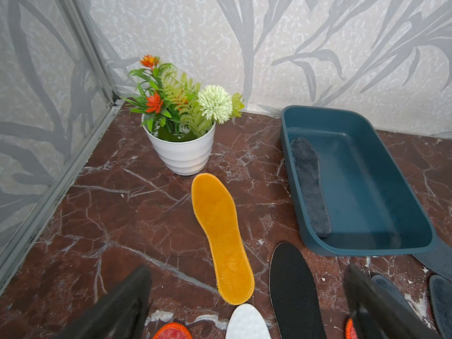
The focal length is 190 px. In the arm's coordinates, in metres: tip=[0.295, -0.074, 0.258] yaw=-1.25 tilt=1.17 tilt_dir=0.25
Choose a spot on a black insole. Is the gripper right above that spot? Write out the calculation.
Black insole: at (292, 288)
Going straight down, the gripper lands at: (222, 316)
Gap right in the picture ~ 0.112 m
Gap up in the picture ~ 0.035 m
Picture right, in the arm's axes = (cos(yaw), sin(yaw)) = (cos(-1.25), sin(-1.25)) = (0.315, -0.949)
Picture up, in the arm's axes = (-sin(yaw), cos(yaw)) = (0.949, 0.315)
Move = gap right * picture right + gap up * picture up = 0.112 * (0.315, -0.949) + 0.035 * (0.949, 0.315) = (0.068, -0.095) m
Goal = tip + move = (0.295, -0.074) + (0.068, -0.095) = (0.363, -0.169) m
Length of the move = sqrt(0.068**2 + (-0.095)**2) = 0.117 m
Lined up (within 0.02 m)? 0.117 >= 0.02, so no
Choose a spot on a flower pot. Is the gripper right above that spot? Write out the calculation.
Flower pot: at (185, 157)
Going straight down, the gripper lands at: (222, 316)
Gap right in the picture ~ -0.090 m
Gap up in the picture ~ 0.213 m
Picture right, in the arm's axes = (cos(yaw), sin(yaw)) = (cos(-1.25), sin(-1.25)) = (0.315, -0.949)
Picture up, in the arm's axes = (-sin(yaw), cos(yaw)) = (0.949, 0.315)
Move = gap right * picture right + gap up * picture up = -0.090 * (0.315, -0.949) + 0.213 * (0.949, 0.315) = (0.174, 0.153) m
Goal = tip + move = (0.295, -0.074) + (0.174, 0.153) = (0.469, 0.079) m
Length of the move = sqrt(0.174**2 + 0.153**2) = 0.232 m
Lined up (within 0.02 m)? 0.232 >= 0.02, so no
